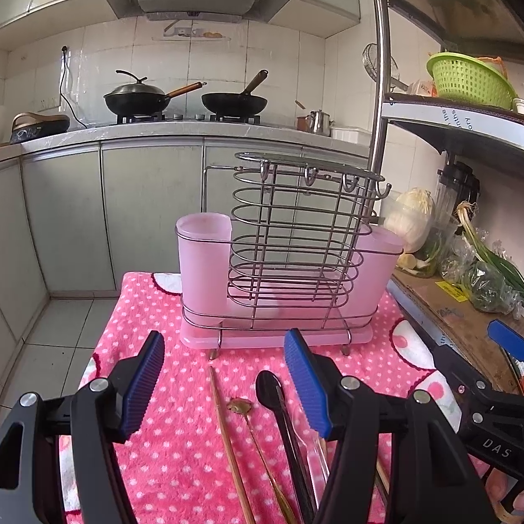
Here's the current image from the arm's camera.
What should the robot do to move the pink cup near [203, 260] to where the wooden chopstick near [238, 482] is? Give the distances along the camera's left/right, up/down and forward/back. 34 millimeters to the right / 197 millimeters down / 97 millimeters back.
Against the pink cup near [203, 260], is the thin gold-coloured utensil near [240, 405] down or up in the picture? Down.
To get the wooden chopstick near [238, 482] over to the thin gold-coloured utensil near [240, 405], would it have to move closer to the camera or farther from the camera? Farther.
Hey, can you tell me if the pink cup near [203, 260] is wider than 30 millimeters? Yep.
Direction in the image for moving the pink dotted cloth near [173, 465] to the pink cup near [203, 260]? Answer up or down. Up.
